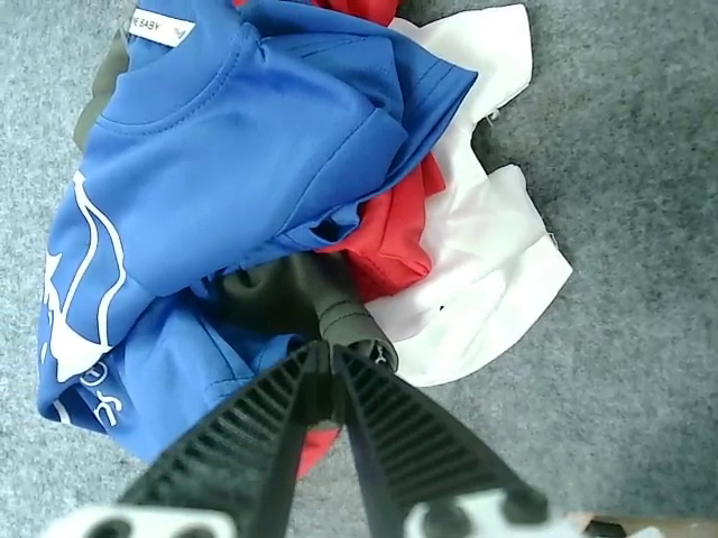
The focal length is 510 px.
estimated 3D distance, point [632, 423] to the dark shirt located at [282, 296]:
173 millimetres
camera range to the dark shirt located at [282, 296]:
224 millimetres
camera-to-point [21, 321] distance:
356 millimetres
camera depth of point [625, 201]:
238 millimetres
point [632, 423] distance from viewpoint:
237 millimetres
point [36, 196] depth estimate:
350 millimetres
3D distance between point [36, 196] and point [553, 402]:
352 millimetres
